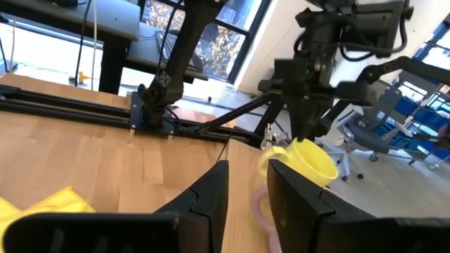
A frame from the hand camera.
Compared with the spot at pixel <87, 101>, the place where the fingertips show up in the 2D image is lower.
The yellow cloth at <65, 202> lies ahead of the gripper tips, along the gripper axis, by 9.0 inches.
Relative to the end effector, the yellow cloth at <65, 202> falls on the left.
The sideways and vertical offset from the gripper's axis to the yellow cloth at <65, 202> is 11.6 inches left and 7.9 inches down.
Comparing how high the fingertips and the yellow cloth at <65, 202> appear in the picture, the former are higher.
